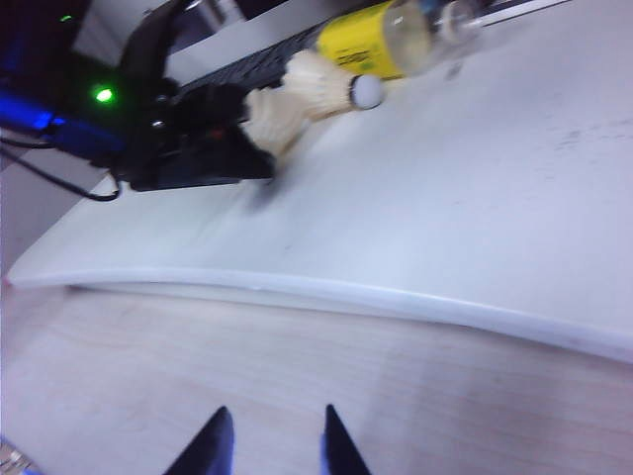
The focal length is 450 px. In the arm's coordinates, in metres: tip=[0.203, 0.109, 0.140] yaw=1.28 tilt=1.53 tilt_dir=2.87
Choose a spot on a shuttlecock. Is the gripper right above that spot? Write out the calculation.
Shuttlecock: at (328, 88)
Where the gripper would land: below the image
Gap right in the image ≈ -0.004 m
Gap up in the image ≈ 0.339 m
Image right, in the arm's axes = (cos(yaw), sin(yaw)) = (cos(1.28), sin(1.28)) = (0.287, 0.958)
Image up, in the arm's axes = (-sin(yaw), cos(yaw)) = (-0.958, 0.287)
Move = gap right × image right + gap up × image up = -0.004 × (0.287, 0.958) + 0.339 × (-0.958, 0.287) = (-0.326, 0.093) m
New position = tip + move = (0.203, 0.109) + (-0.326, 0.093) = (-0.123, 0.202) m
Distance to move = √((-0.326)² + 0.093²) = 0.339 m
Lined up (within 0.02 m)? 0.339 ≥ 0.02, so no
